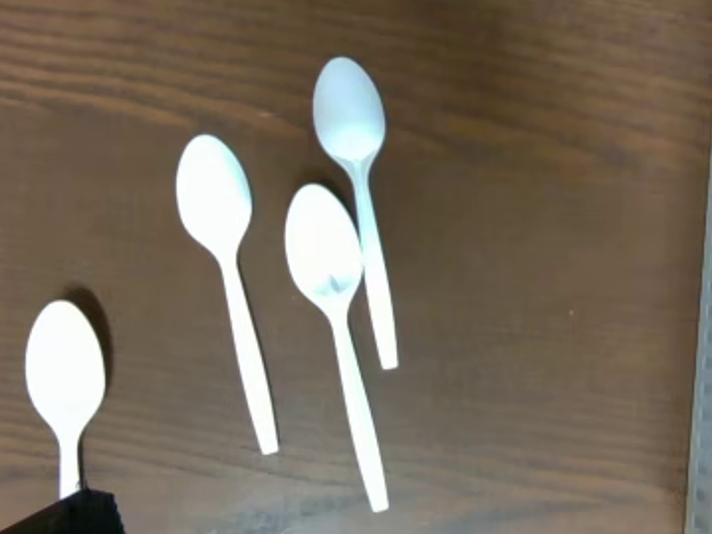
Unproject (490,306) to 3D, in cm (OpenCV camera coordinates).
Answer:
(7.2, 2.1, 33.7)

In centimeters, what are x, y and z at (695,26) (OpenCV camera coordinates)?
(19.4, -13.7, 35.6)

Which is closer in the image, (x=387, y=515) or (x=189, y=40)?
(x=387, y=515)

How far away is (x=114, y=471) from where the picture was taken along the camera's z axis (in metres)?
0.33

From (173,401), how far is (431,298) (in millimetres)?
142

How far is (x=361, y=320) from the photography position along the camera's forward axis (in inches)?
13.26

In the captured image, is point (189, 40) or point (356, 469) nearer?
point (356, 469)

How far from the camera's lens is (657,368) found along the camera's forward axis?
12.98 inches

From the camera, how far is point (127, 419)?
33.3cm

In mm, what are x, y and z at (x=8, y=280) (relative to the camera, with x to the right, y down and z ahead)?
(-176, 8, 345)

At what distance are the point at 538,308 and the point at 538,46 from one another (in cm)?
14.6

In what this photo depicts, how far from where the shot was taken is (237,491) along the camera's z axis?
0.33 meters

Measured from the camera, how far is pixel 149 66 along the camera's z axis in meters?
0.36

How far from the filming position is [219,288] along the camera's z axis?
34.2 cm

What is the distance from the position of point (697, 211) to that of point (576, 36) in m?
0.12

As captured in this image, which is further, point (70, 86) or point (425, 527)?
point (70, 86)

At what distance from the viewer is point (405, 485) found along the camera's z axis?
32.5 centimetres

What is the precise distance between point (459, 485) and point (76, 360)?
0.20 metres

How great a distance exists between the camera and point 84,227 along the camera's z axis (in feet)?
1.14

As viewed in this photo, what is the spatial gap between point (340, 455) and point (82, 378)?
5.31 inches

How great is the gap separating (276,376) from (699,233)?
0.791 ft
